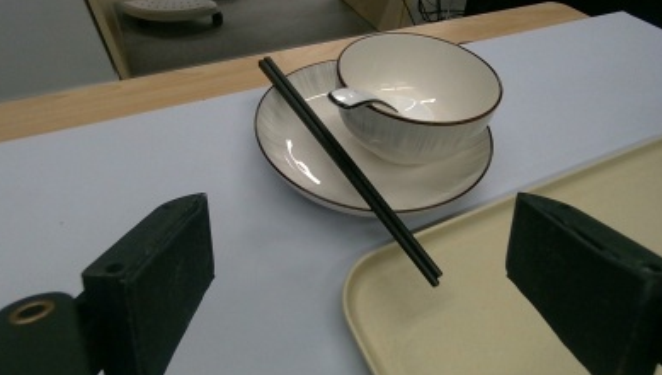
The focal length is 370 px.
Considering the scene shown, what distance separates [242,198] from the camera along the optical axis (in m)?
0.265

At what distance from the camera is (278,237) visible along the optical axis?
0.245 meters

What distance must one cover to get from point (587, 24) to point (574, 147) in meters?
0.291

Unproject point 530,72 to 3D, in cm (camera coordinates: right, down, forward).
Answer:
(21.9, -12.7, 41.2)

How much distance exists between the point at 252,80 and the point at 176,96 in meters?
0.081

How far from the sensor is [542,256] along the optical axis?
0.083m

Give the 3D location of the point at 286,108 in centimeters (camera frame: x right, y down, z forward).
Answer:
(-3.8, -6.7, 31.2)

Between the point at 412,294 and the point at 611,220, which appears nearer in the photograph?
the point at 412,294

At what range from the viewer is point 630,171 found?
1.023ft

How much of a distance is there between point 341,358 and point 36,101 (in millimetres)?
378

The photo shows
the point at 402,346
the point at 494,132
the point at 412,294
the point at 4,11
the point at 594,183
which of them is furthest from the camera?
the point at 4,11

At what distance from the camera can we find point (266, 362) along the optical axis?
193 mm

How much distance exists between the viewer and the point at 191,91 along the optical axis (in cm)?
38.2

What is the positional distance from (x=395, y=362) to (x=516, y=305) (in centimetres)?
8.4

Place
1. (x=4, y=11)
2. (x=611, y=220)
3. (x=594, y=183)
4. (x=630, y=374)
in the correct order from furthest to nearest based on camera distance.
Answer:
(x=4, y=11)
(x=594, y=183)
(x=611, y=220)
(x=630, y=374)

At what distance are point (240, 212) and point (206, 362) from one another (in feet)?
0.327

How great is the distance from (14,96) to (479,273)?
140.9 centimetres

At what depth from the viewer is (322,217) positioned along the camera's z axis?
0.258m

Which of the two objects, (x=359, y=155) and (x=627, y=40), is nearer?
(x=359, y=155)

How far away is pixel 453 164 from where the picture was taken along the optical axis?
0.285 meters

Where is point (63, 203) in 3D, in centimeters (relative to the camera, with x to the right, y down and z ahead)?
(-18.7, 1.1, 25.1)

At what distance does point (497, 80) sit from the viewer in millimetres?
260

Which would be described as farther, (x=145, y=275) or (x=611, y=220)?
(x=611, y=220)
